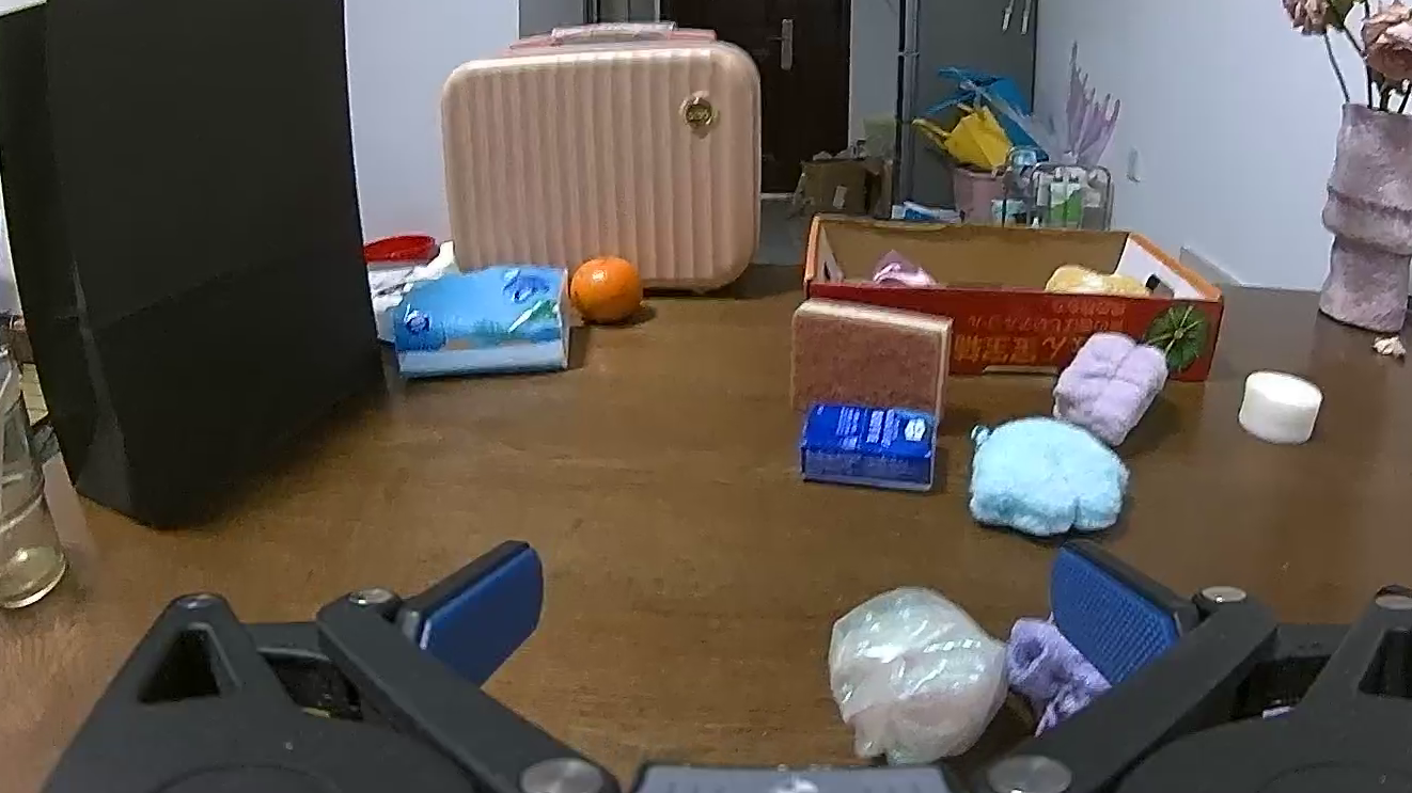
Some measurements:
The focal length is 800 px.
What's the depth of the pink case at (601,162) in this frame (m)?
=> 0.701 metres
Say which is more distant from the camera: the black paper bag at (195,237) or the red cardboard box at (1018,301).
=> The red cardboard box
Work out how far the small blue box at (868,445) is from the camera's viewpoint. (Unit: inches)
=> 17.2 inches
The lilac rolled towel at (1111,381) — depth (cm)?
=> 48.3 centimetres
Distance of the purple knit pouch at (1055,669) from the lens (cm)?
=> 25.9 centimetres
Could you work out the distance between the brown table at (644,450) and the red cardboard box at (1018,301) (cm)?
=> 28.2 centimetres
